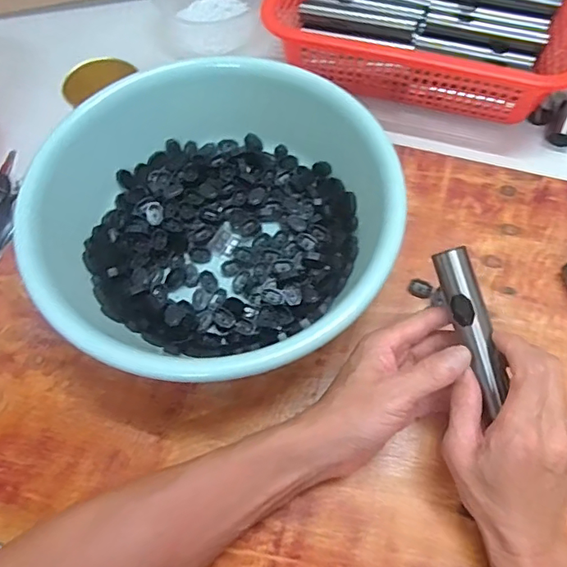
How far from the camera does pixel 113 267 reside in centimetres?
44.6

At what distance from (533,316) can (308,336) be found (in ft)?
0.76

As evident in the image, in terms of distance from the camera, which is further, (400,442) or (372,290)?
(400,442)

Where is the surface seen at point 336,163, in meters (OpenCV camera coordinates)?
(0.051, -0.117, 0.477)

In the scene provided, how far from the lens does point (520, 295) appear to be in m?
0.46

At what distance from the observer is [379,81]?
0.54 meters

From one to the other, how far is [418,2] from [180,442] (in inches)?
21.64

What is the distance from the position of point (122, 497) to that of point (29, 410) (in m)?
0.14

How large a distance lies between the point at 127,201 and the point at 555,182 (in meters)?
0.44

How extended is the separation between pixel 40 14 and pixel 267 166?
0.38 meters

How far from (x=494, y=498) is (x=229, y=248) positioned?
0.30 metres

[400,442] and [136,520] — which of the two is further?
[400,442]

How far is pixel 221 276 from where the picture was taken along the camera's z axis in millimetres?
464

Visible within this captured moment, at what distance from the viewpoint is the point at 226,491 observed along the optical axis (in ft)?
1.14

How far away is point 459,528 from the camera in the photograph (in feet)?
1.25

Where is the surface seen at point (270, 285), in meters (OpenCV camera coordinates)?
(-0.012, 0.001, 0.452)

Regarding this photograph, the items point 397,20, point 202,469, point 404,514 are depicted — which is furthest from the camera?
point 397,20

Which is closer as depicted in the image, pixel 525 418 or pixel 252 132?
pixel 525 418

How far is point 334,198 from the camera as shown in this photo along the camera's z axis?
0.49m

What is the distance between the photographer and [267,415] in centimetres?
42.0

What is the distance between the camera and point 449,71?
50.7 cm

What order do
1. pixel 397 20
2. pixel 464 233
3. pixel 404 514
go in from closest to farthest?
pixel 404 514 < pixel 464 233 < pixel 397 20

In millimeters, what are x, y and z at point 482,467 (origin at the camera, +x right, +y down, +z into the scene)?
(128, 118, 325)
